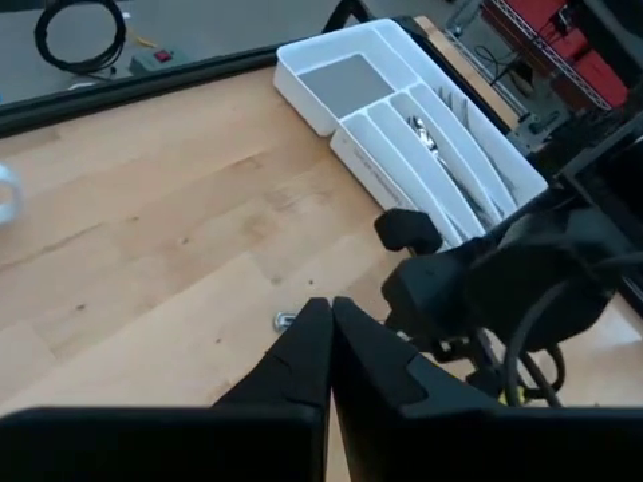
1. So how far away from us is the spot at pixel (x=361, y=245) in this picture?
Around 20.6 in.
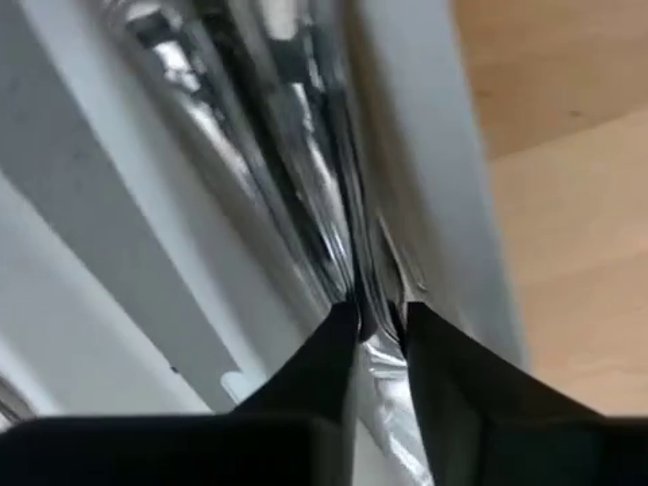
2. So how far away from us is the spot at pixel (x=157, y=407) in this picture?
Around 6.5 in.
